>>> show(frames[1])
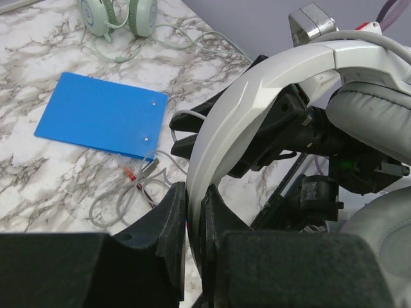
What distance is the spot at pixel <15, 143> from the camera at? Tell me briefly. That's 18.0 inches.
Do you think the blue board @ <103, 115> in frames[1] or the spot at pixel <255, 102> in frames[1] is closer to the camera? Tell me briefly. It looks like the spot at pixel <255, 102> in frames[1] is nearer.
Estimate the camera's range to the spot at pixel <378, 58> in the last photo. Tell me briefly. Looks like 4.6 inches.
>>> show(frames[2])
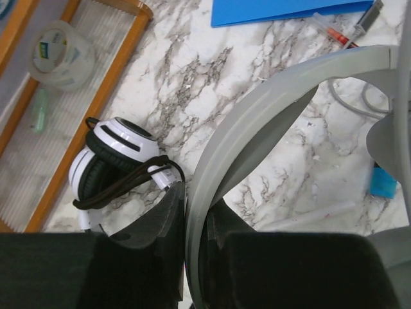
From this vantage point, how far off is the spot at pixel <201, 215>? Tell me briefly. I'd estimate 4.0 inches.
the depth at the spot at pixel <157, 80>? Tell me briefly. Around 16.8 inches.
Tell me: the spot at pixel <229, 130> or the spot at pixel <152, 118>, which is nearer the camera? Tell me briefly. The spot at pixel <229, 130>, it seems.
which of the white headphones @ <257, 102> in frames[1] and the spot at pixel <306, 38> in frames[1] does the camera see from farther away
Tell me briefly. The spot at pixel <306, 38> in frames[1] is further.
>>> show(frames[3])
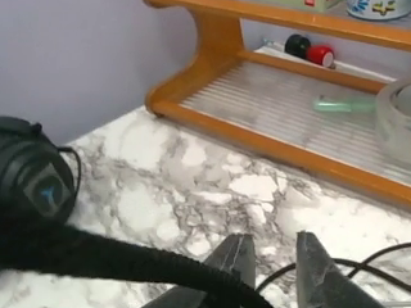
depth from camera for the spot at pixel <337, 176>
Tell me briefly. Its depth is about 19.9 inches.
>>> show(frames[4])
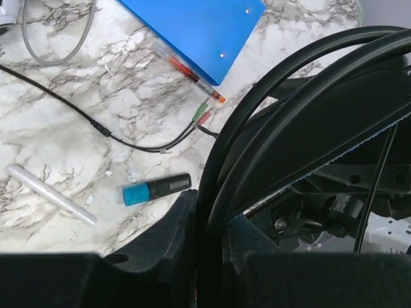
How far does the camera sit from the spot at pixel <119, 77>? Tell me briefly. Estimated at 16.9 inches.
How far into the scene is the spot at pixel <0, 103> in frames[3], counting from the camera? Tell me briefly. I'd estimate 27.3 inches.
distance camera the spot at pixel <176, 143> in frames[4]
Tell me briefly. The camera is 19.0 inches from the spot at pixel <176, 143> in frames[4].
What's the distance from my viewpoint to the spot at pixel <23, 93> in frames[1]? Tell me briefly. Its depth is about 19.5 inches.
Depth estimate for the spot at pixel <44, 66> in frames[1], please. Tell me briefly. Its depth is about 20.8 inches.
